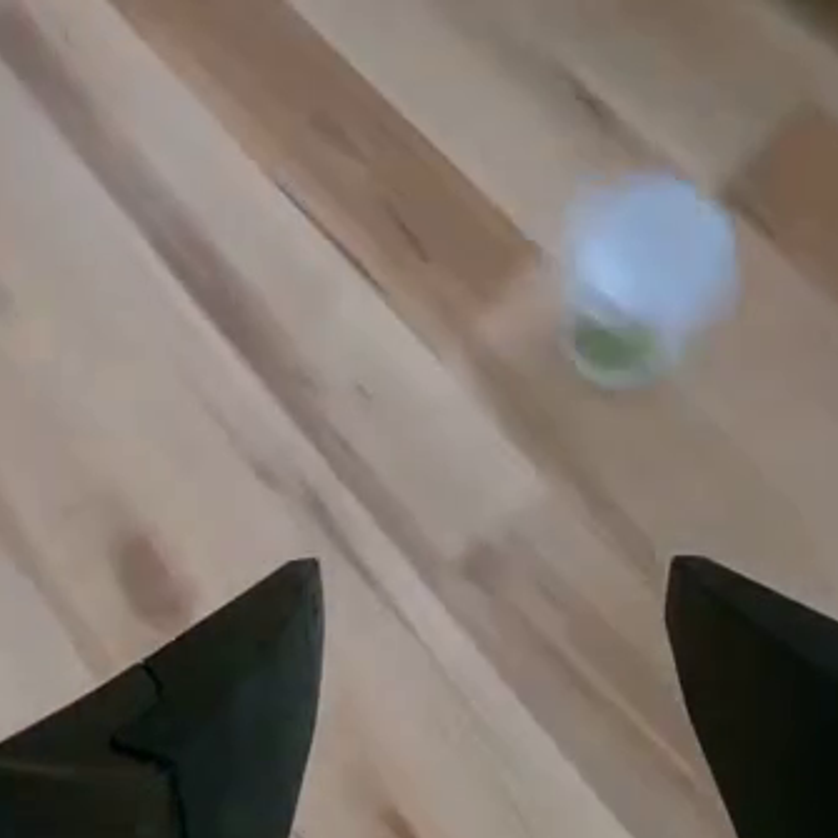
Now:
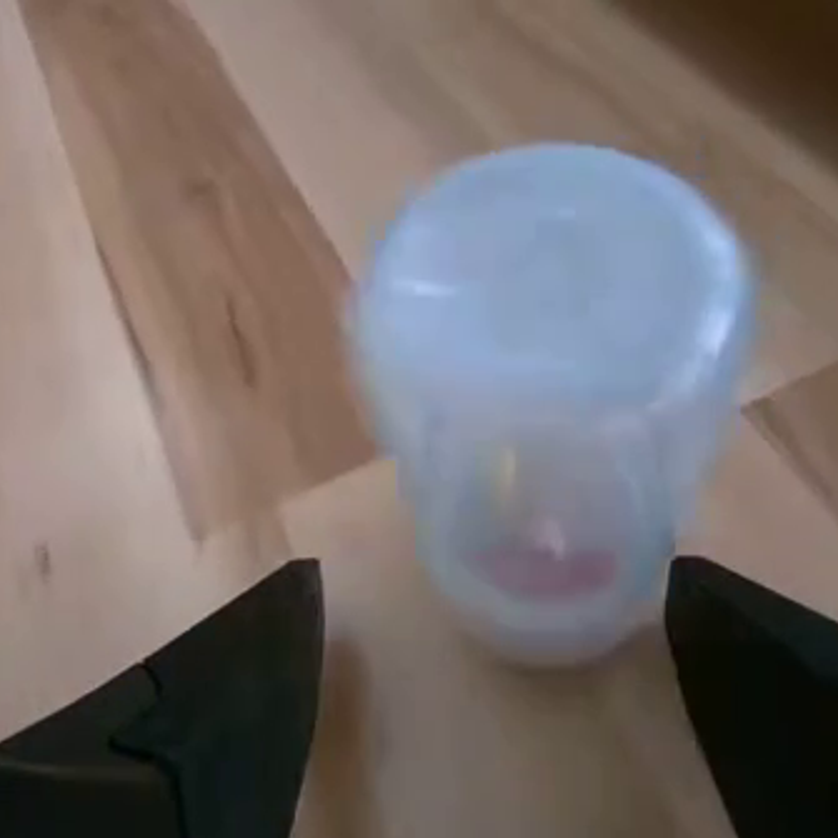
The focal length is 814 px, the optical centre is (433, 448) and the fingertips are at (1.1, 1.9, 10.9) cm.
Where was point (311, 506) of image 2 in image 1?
[494, 323]
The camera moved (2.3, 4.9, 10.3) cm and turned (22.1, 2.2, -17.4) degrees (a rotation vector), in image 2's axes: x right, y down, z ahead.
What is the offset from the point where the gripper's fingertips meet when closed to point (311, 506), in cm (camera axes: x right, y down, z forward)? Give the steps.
Same point in image 1: (494, 323)
Lens distortion: small
With the camera's turn undone = (494, 323) rotated by (-22.1, -2.2, 17.4) degrees = (450, 656)
Shift in y = 656 - 506 = 150 px
Pixels from centre = 656 - 448 = 208 px
Depth = (focal length · move down - pixels from centre · move ahead) / shift = (814 · 4.9 - 208 · 10.3) / 150 = (3988.6 - 2142.4) / 150 = 1846.2 / 150 = 12.3 cm
Right of the camera = (x - centre x) · depth / focal length = (311 - 433) · 12.3 / 814 = -1.8 cm
Down from the camera = (y - centre y) · depth / focal length = (506 - 448) · 12.3 / 814 = 0.9 cm
Offset = (right, down, depth) - fingertips = (-1.8, 0.9, 12.3) - (1.1, 1.9, 10.9) = (-2.9, -1.0, 1.4) cm
Would closing now pinch that exact spot? no
